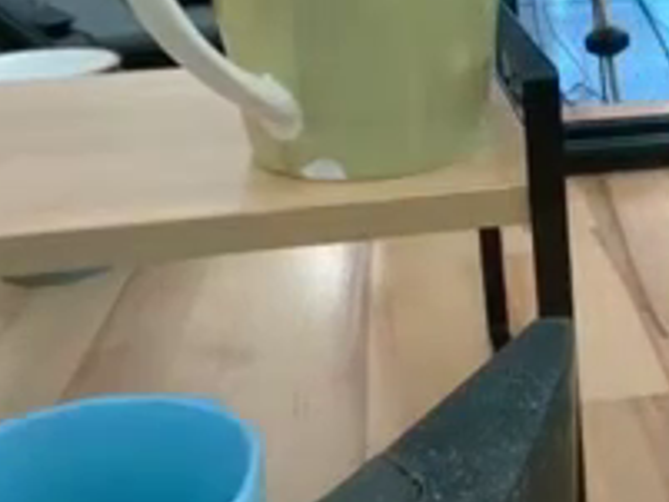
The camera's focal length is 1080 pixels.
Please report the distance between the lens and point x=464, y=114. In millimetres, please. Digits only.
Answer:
330
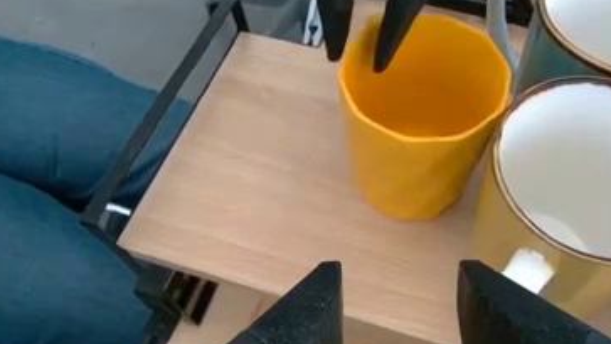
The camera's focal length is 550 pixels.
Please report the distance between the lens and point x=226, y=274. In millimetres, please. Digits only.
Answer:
343
